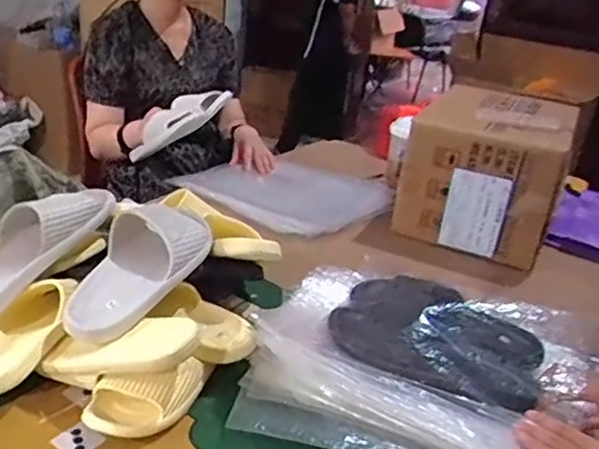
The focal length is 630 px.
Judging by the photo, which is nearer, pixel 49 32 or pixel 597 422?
pixel 597 422

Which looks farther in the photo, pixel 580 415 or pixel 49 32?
pixel 49 32

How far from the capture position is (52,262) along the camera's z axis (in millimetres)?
827

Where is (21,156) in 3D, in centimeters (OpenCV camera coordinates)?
(-60.1, -14.6, 137.2)

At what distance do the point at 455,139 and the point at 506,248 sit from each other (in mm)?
236

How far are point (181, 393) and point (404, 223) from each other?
0.656 meters

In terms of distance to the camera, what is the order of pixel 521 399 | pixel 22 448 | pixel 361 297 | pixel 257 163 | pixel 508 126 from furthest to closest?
1. pixel 257 163
2. pixel 508 126
3. pixel 361 297
4. pixel 521 399
5. pixel 22 448

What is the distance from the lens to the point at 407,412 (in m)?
0.703

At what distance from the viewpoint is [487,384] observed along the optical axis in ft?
2.464

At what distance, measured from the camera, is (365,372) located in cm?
72.5

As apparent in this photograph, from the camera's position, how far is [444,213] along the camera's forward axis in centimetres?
122.2

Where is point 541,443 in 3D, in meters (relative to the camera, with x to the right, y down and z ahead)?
(0.274, 0.248, 0.694)

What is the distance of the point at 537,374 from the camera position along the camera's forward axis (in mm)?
783

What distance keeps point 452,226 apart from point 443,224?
19 mm

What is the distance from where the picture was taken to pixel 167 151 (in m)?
1.622

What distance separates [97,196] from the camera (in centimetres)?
90.6

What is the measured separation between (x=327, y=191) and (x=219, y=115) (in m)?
0.422

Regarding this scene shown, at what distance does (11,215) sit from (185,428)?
35.2cm

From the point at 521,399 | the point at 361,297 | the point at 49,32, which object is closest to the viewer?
the point at 521,399

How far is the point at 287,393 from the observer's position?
0.718 metres

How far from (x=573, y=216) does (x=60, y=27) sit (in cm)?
216.0

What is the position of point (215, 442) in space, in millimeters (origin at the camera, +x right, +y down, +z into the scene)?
(-92, 239, 677)

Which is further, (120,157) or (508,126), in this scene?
(120,157)
